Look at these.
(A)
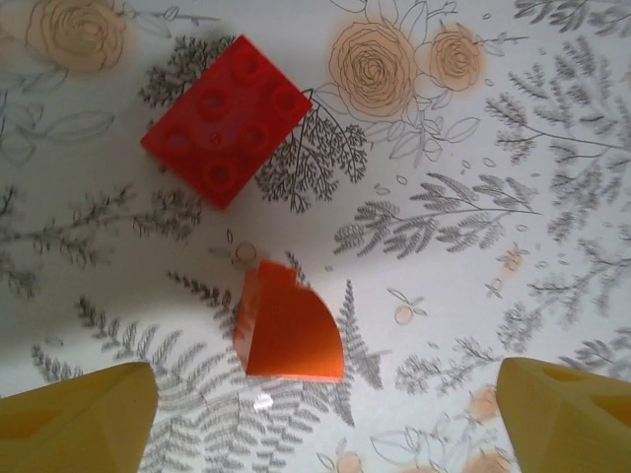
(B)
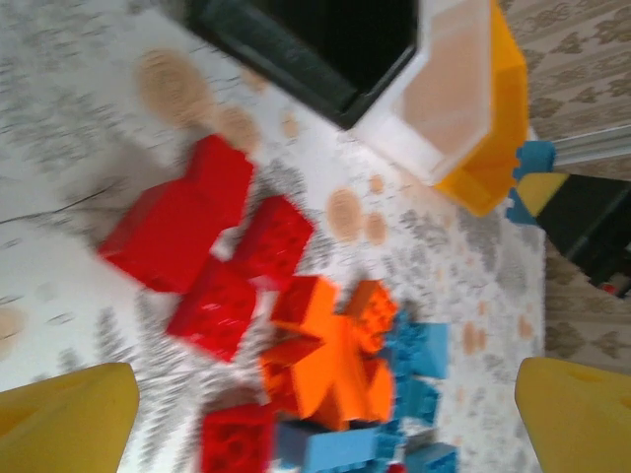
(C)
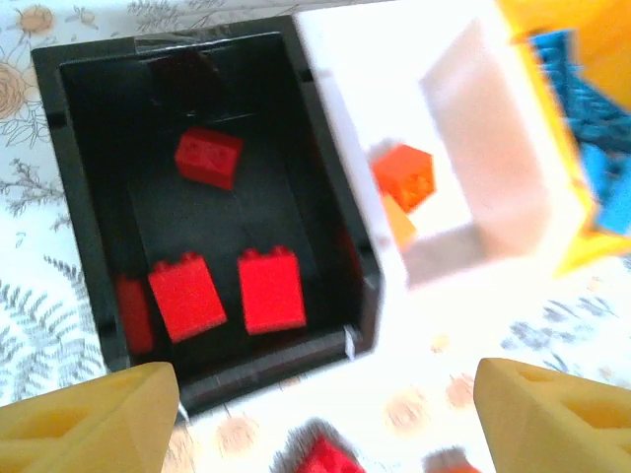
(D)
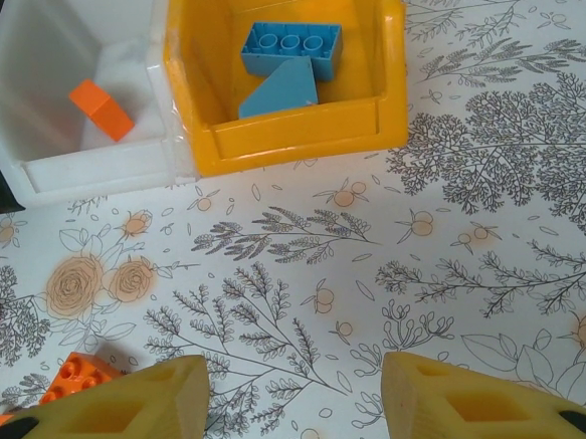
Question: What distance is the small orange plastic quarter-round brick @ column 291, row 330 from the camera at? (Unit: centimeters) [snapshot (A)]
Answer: 11.7cm

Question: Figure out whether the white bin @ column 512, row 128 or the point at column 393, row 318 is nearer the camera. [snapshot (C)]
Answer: The white bin @ column 512, row 128

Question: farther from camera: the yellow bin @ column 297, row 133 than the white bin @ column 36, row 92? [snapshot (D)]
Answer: Nope

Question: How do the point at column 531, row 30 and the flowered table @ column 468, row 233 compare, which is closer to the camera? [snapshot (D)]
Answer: The flowered table @ column 468, row 233

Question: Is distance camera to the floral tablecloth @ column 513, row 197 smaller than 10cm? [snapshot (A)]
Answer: Nope

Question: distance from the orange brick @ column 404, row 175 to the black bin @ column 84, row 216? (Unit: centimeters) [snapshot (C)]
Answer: 17.5cm

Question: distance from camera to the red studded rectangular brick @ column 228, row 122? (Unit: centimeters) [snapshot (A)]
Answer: 12.0cm

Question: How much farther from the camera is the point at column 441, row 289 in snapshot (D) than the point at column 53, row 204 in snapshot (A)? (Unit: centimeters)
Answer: 8.1cm

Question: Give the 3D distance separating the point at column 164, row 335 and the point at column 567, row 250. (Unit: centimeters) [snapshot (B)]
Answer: 24.3cm

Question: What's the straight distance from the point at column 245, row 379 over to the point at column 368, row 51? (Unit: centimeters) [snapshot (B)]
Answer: 21.6cm

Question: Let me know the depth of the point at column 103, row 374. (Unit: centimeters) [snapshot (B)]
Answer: 8.2cm

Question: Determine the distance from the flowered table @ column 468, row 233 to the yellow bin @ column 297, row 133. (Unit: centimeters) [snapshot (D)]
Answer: 10.8cm

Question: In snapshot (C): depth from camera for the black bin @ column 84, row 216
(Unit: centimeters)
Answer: 15.5cm

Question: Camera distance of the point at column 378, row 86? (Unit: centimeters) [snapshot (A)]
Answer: 15.9cm

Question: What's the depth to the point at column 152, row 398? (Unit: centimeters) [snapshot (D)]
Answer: 6.9cm

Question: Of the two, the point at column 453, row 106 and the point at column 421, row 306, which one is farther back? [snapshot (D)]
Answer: The point at column 453, row 106

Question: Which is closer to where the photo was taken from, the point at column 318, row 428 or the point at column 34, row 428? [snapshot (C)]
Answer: The point at column 34, row 428

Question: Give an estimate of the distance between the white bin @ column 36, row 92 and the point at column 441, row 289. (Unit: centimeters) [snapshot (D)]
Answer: 28.6cm

